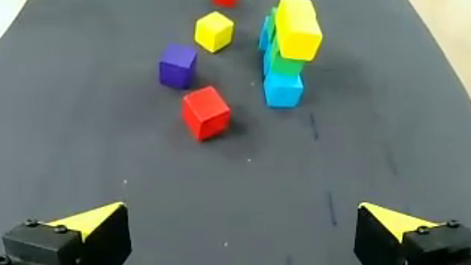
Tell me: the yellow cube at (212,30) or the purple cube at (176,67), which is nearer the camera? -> The nearer to the camera, of the yellow cube at (212,30) and the purple cube at (176,67), is the purple cube.
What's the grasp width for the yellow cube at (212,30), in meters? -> The yellow cube at (212,30) is roughly 0.042 meters across.
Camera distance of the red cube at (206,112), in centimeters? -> Looking through the camera, the red cube at (206,112) is about 26.0 centimeters away.
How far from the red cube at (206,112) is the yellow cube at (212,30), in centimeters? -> As the crow flies, the yellow cube at (212,30) to the red cube at (206,112) is 11.3 centimeters.
